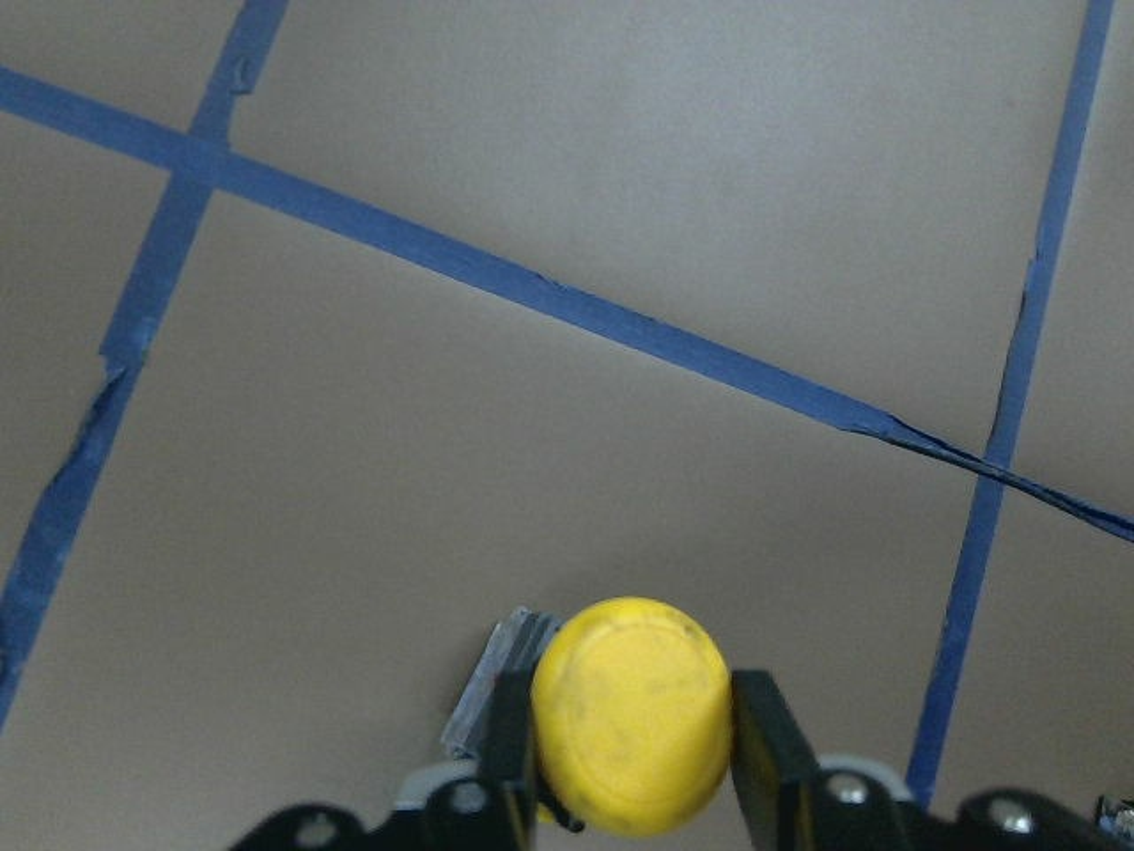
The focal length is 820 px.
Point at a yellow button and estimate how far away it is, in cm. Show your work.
Location: (631, 695)
Edges: (535, 717), (730, 717)
Size in the image = 730 - 535 = 195 px
Actual size ~ 3.5 cm
Distance from the camera = focal length * actual size / size in the image = 820 * 3.5 / 195 = 14.7 cm
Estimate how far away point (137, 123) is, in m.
0.193
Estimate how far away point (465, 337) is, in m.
0.211
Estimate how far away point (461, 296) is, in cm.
21.2
